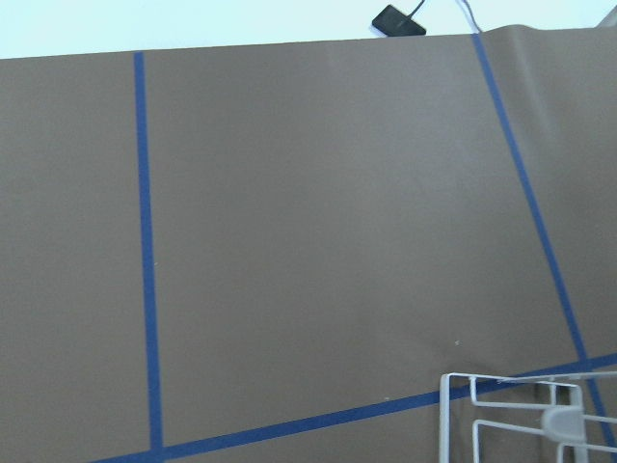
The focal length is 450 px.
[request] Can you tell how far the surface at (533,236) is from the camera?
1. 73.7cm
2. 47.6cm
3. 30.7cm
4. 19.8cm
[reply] 2
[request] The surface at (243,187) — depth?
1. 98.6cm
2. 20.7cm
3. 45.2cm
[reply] 3
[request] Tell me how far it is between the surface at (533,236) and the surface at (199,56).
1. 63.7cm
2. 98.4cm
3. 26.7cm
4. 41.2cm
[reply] 4
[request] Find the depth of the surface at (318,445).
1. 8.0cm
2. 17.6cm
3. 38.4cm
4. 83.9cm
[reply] 3
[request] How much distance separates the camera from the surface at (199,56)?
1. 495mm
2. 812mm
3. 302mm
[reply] 1
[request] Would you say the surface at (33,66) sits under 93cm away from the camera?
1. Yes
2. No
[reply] 1
